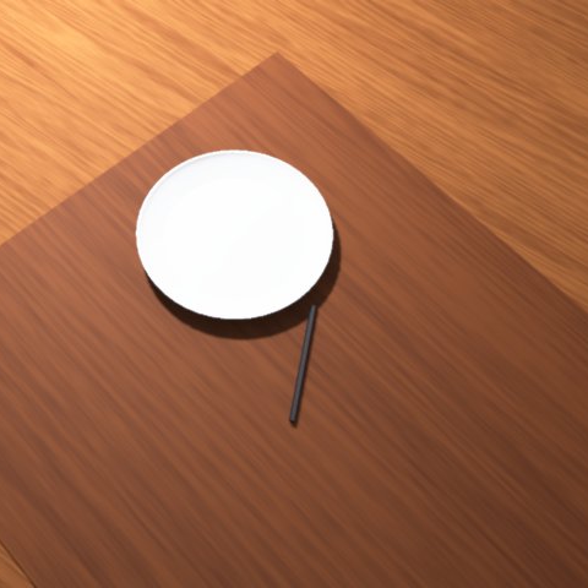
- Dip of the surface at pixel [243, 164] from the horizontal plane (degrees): 27 degrees
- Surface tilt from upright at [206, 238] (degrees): 90 degrees
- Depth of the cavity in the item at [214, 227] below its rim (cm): 0.9 cm
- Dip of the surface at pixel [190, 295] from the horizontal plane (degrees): 24 degrees
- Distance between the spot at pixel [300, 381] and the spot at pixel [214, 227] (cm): 13.1 cm
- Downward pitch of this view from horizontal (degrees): 62 degrees
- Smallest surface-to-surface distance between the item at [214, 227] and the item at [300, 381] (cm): 1.1 cm
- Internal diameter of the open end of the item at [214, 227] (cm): 13.4 cm
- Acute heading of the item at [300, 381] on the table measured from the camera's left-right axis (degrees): 80 degrees
